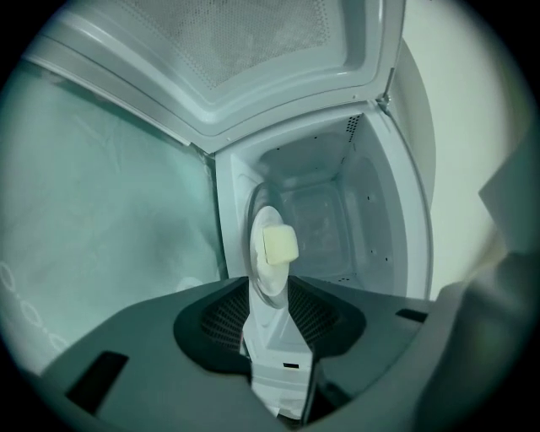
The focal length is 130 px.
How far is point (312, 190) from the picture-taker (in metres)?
0.371

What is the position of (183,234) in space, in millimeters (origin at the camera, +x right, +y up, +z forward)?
(-98, -20, 127)

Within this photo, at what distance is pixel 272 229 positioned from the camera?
0.172 metres

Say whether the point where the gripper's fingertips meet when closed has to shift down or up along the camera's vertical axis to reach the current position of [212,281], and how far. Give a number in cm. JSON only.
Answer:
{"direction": "down", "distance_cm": 3.1}

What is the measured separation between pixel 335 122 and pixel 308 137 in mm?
40

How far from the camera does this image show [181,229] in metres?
0.126

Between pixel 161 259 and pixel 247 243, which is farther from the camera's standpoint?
pixel 247 243

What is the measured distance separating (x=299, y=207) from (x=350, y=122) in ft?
0.932

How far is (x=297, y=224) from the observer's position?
39.3cm

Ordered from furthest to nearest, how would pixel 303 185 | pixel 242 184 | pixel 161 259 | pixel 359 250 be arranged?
pixel 303 185
pixel 359 250
pixel 242 184
pixel 161 259

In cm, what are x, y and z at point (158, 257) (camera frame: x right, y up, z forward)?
(-10.6, -4.0, 9.4)

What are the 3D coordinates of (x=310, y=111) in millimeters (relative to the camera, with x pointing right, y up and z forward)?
(45, 119, 118)

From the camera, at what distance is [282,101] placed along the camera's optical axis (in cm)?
10.3

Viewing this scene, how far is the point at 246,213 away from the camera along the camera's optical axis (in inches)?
6.53

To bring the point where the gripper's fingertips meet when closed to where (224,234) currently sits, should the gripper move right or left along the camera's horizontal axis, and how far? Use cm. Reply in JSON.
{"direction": "left", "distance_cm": 6.8}

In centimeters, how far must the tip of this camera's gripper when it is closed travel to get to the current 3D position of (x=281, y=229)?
7.5

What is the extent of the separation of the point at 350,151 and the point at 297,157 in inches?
3.74

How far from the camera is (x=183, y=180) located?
5.39 inches

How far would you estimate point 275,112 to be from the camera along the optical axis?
11.6 centimetres

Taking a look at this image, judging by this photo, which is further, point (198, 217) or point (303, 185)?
point (303, 185)

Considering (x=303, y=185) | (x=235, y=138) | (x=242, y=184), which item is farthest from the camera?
(x=303, y=185)

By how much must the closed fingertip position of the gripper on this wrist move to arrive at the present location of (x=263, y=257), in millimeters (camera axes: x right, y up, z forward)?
(-17, 0, 48)

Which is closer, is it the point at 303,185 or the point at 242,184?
the point at 242,184

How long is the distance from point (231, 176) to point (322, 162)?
0.196m

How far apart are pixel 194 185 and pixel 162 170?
0.150ft

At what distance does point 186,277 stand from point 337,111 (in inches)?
9.91

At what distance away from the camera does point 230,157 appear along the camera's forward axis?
164 millimetres
